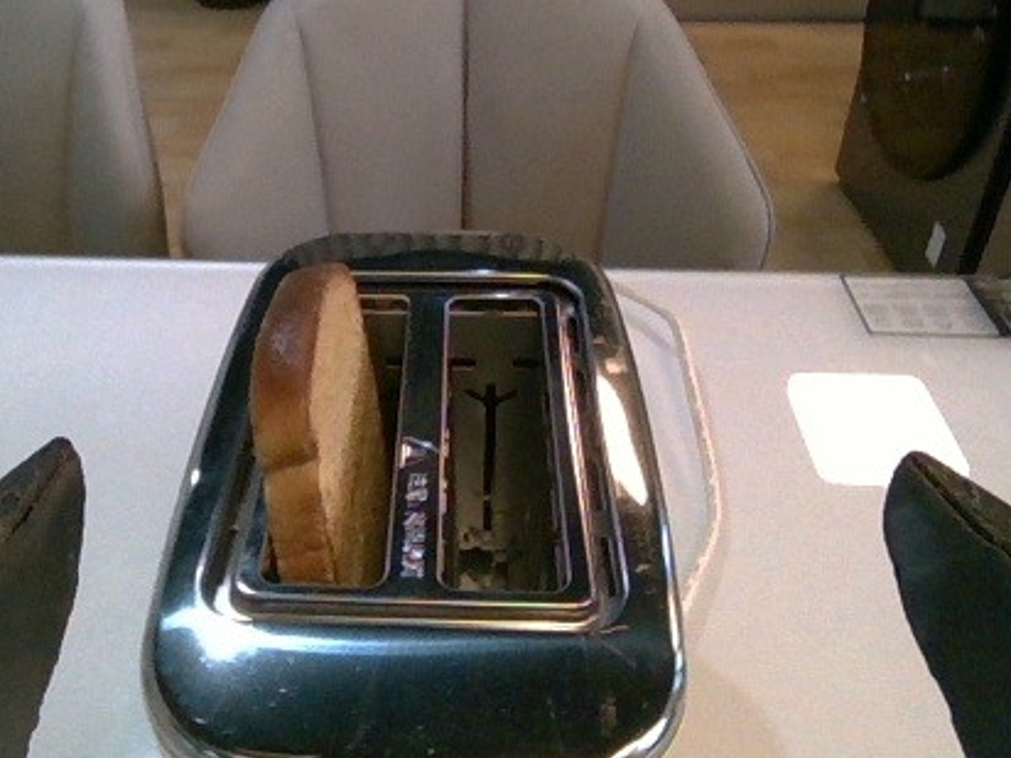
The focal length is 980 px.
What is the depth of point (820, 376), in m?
0.65
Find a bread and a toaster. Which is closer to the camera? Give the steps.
Bread: pixel (317, 425), depth ≈ 29.6 cm
Toaster: pixel (415, 646), depth ≈ 26.5 cm
Comparison: 26.5 < 29.6
Closer: toaster
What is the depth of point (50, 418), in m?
0.63
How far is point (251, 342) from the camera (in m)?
0.38
